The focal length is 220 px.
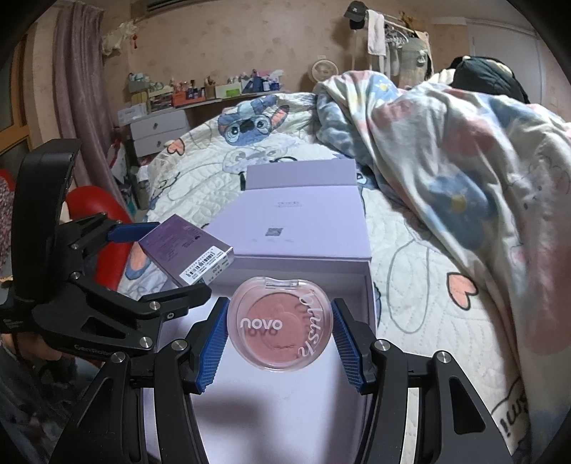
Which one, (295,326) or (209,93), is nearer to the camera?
(295,326)

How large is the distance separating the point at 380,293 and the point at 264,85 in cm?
150.5

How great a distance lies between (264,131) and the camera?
0.66 metres

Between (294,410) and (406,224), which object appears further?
(406,224)

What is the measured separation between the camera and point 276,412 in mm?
155

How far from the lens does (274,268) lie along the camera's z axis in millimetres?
239

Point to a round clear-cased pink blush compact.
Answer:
(280, 323)

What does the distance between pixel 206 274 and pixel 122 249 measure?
0.72 m

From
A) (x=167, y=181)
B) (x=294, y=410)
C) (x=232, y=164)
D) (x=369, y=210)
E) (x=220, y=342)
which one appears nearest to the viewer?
(x=220, y=342)

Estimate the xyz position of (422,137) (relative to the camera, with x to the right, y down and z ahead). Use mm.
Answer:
(265, -200, 316)

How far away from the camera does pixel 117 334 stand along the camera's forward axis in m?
0.09

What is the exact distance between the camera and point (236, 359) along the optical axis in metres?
0.20

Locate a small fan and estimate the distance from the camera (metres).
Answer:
[323,70], 1.270 metres

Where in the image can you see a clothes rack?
(392, 32)

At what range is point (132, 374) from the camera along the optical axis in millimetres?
55

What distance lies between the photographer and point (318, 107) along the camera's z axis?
0.61 metres

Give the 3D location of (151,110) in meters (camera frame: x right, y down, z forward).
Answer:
(-1.019, -1.044, 1.268)

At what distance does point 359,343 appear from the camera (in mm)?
73

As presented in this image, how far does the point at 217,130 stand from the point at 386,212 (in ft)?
1.80

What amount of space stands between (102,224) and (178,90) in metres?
1.73
